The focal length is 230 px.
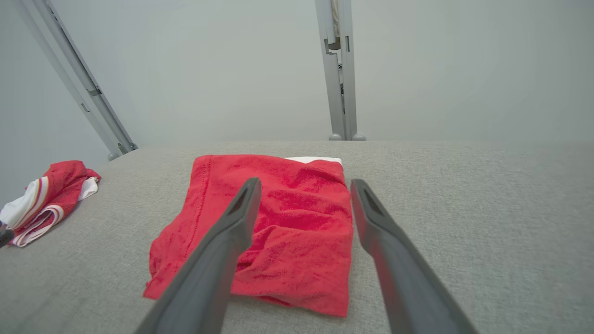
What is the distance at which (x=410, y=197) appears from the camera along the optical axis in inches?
9.55

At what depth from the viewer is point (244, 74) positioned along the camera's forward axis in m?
0.69

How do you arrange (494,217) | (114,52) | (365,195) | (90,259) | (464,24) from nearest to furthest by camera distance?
(365,195) < (494,217) < (90,259) < (464,24) < (114,52)

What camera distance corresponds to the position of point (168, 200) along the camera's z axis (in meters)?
0.33

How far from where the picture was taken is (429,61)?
1.694 ft

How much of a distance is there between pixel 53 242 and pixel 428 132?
0.78m

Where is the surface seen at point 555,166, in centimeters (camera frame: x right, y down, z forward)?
(29.2, 0.1, 24.6)

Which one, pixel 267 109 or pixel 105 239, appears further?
pixel 267 109

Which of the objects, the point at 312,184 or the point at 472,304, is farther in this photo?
the point at 312,184

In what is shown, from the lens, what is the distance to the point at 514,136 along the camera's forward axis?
1.756 ft

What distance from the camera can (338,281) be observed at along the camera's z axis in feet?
0.52

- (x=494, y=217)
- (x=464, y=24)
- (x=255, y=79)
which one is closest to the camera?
(x=494, y=217)

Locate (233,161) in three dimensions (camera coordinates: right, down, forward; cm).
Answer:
(-6.5, -0.4, 23.4)

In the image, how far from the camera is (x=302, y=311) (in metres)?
0.17

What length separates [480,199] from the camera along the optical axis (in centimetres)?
22.4

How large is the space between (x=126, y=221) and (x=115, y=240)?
1.27 inches

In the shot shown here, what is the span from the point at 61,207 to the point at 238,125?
0.54 metres

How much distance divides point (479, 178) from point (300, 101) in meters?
0.52

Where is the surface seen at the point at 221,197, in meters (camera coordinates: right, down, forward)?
(-0.071, 0.030, 0.214)

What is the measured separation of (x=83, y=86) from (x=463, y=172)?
1.27 meters

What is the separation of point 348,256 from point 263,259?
0.06m

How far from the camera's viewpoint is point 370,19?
20.15 inches

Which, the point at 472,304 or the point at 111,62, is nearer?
the point at 472,304
